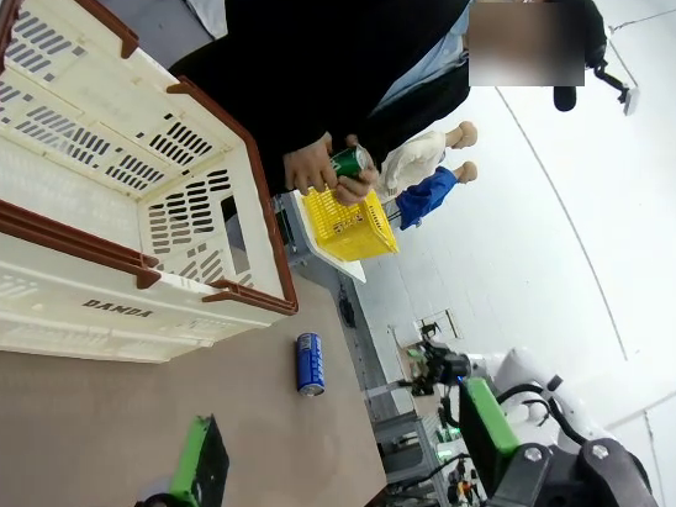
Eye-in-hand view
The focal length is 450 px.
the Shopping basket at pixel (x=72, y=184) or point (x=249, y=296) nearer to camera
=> Point (x=249, y=296).
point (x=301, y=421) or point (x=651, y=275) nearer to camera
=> Point (x=301, y=421).
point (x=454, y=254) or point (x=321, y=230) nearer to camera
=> Point (x=321, y=230).
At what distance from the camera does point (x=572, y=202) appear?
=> 4.07 m.
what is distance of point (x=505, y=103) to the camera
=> 4.51 m.
